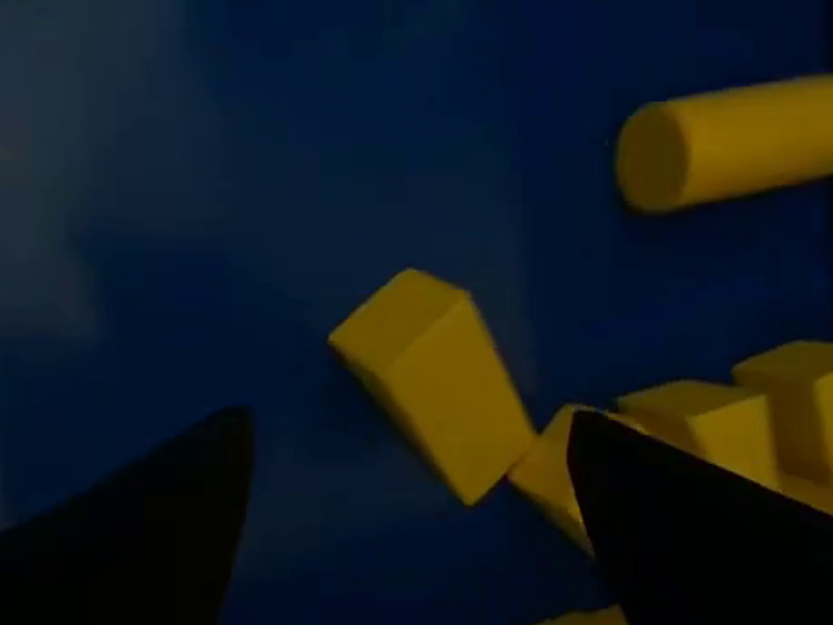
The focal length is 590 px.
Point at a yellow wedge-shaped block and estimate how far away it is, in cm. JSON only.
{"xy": [832, 383], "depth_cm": 15.6}
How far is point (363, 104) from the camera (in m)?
0.152
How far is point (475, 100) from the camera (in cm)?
16.1
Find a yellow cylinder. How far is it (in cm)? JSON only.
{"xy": [716, 145], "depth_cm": 15.5}
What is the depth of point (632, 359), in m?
0.179
